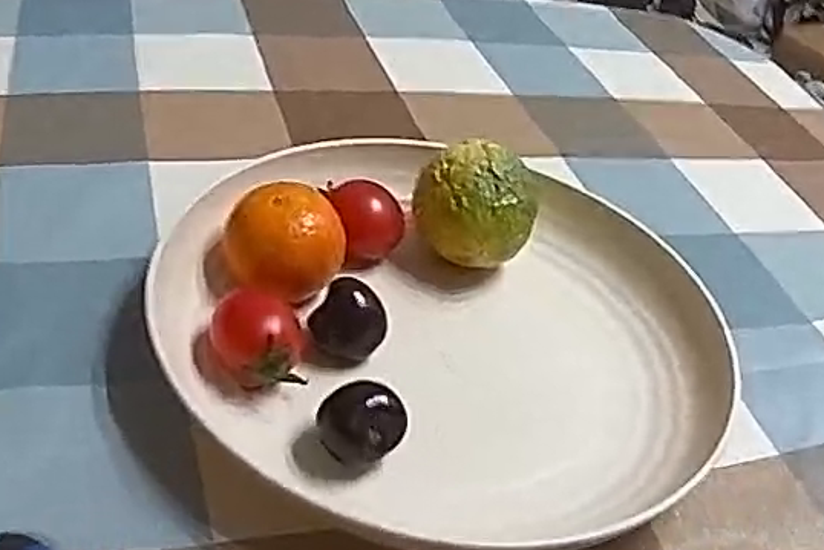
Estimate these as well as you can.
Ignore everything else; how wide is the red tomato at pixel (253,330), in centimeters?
Around 2.9 cm.

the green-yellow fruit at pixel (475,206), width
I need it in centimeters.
Around 4.6 cm.

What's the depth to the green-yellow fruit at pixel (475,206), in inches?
Around 13.1 in.

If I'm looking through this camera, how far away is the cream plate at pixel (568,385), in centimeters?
Around 32.1 cm.

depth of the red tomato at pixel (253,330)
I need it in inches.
Around 10.9 in.

